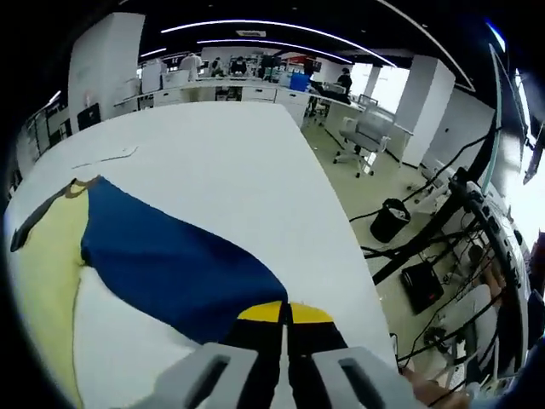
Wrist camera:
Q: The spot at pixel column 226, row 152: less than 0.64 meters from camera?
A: yep
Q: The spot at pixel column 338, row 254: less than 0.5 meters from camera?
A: yep
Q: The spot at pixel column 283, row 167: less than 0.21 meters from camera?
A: nope
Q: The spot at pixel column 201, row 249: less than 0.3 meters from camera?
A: yep
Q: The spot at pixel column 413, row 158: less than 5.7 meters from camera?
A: yep
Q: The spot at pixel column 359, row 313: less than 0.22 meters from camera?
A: yep
